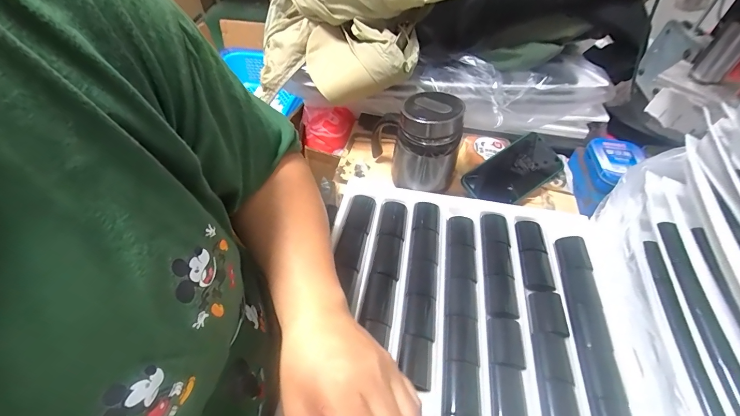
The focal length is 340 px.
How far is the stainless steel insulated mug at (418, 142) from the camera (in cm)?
46.9
